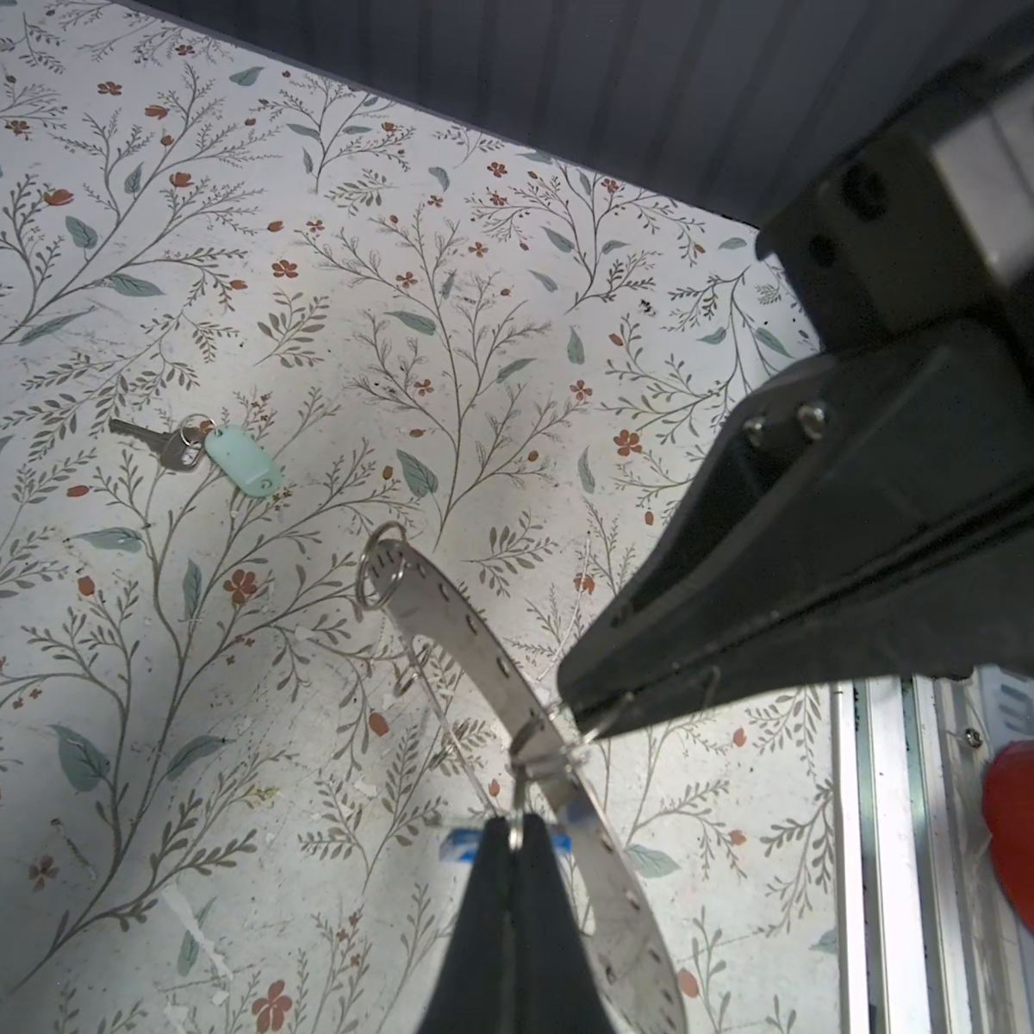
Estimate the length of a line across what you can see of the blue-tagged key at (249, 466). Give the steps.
True size ~ 4.8 cm
Edge pixels: (213, 430), (274, 492)
Apparent size = sqrt((274 - 213)**2 + (492 - 430)**2) = 87 px
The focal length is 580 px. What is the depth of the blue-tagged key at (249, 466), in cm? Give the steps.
Distance from the camera = focal length * true size / apparent size = 580 * 4.8 / 87 = 32.0 cm
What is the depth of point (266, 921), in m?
0.231
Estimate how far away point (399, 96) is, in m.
0.560
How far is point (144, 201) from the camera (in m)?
0.389
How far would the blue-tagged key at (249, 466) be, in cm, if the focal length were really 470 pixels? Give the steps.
Distance from the camera = focal length * true size / apparent size = 470 * 4.8 / 87 = 25.9 cm
